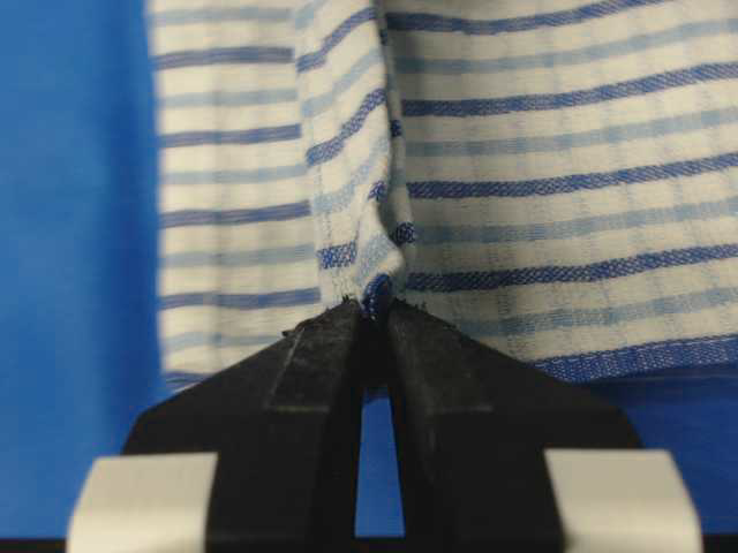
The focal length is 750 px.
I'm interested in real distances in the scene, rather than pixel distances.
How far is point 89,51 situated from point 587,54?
0.508ft

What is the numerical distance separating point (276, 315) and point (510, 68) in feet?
0.317

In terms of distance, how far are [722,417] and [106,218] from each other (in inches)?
7.36

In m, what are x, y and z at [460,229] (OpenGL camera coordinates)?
(0.026, 0.015, -0.199)

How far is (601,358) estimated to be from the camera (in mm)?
195

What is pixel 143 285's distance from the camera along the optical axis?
0.724 ft

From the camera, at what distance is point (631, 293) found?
198 millimetres

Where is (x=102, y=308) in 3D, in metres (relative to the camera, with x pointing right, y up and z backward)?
(-0.077, -0.006, -0.222)

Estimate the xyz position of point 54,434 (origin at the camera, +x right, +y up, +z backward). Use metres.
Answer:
(-0.089, -0.042, -0.215)

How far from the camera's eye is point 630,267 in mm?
199

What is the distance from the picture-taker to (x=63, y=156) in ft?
0.768

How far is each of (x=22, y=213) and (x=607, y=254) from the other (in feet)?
0.569

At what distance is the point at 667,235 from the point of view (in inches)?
7.87

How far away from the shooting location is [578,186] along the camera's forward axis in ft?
0.666

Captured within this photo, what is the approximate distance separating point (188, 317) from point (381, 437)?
0.063m

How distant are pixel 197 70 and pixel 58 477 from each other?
12.3 centimetres

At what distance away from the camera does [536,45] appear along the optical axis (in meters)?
0.214

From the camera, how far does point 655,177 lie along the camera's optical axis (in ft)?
0.670
